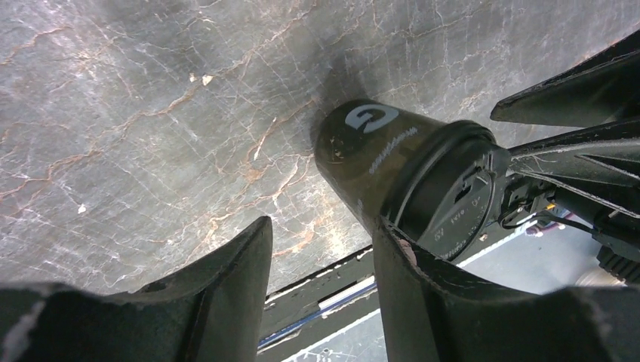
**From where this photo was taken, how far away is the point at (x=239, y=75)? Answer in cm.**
It's roughly 19.3 cm from the lens.

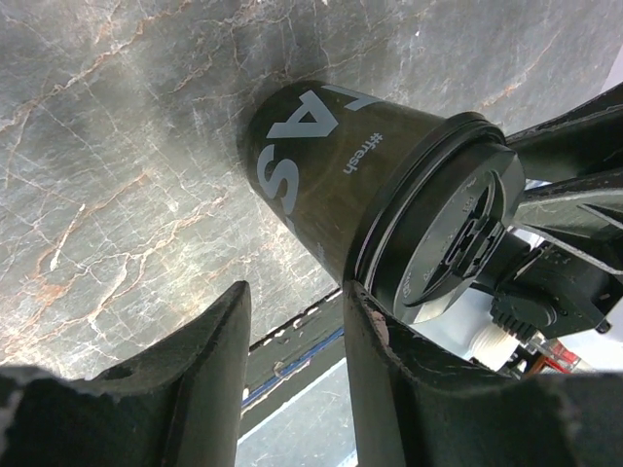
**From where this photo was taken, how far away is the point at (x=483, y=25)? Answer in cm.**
It's roughly 29.0 cm from the lens.

